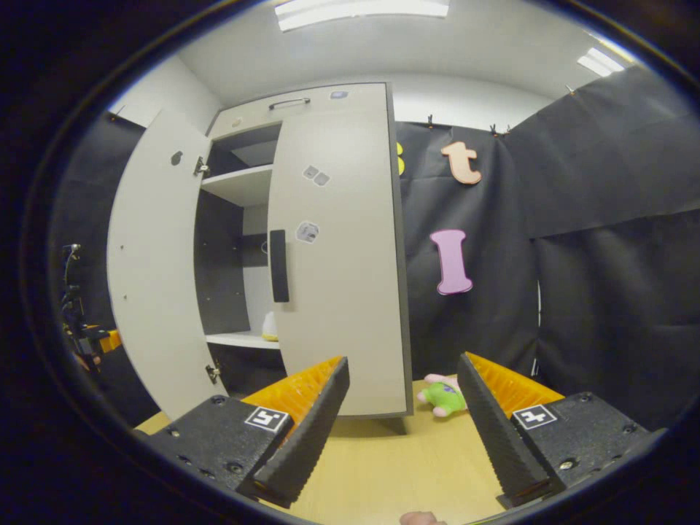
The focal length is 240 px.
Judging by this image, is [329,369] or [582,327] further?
[582,327]

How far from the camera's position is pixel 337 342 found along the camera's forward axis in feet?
1.403

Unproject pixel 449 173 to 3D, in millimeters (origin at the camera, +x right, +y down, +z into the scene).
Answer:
(484, -525, 1031)

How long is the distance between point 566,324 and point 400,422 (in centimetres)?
84.5

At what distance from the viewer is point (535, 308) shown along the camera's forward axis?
33.75 inches

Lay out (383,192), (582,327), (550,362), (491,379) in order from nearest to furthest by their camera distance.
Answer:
(491,379) < (383,192) < (582,327) < (550,362)

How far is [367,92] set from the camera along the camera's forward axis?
464mm

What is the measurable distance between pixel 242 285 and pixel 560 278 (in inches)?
50.59

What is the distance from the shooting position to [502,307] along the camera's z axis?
0.916 m

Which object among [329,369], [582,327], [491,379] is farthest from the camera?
[582,327]

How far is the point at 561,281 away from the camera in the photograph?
69.7 centimetres

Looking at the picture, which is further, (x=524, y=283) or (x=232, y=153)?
(x=524, y=283)

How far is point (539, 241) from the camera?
0.827m

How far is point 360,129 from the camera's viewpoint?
44.8cm

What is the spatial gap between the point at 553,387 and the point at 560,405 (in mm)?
1225

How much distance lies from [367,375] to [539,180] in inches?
45.85

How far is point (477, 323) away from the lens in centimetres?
94.4

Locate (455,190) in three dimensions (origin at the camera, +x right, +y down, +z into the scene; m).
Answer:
(0.505, -0.411, 1.020)

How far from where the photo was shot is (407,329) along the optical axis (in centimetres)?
42.6

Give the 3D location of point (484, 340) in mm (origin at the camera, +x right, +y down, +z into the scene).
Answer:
(629, 430, 927)

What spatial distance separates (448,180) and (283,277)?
0.994m

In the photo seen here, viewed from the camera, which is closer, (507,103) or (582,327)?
(582,327)

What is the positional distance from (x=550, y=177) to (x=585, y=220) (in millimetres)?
304
